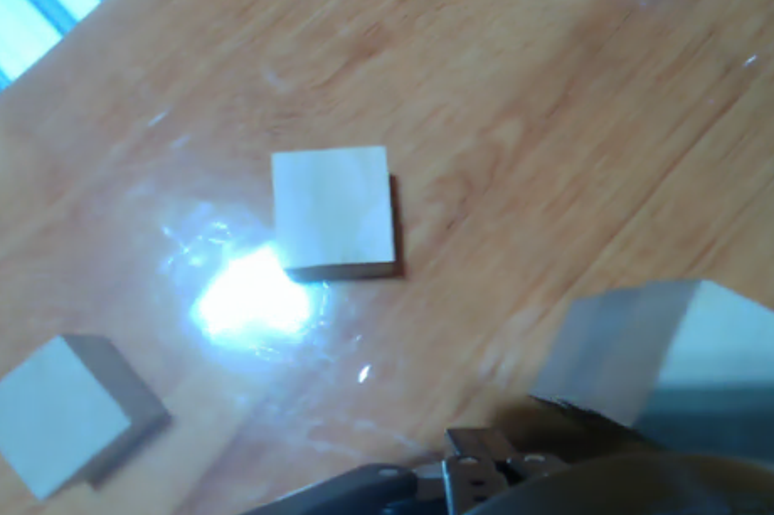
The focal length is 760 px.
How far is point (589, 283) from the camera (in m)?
0.36
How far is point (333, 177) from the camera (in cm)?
32.2
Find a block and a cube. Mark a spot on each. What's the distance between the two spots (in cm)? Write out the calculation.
Block: at (69, 409), depth ≈ 31.0 cm
Cube: at (330, 182), depth ≈ 32.2 cm
Offset in the image plane ≈ 14.1 cm
Depth offset = 32.2 − 31.0 = 1.2 cm
Total distance = √(offset in the image plane² + depth offset²) = √(14.1² + 1.2²) = 14.2 cm
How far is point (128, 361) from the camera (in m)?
0.36
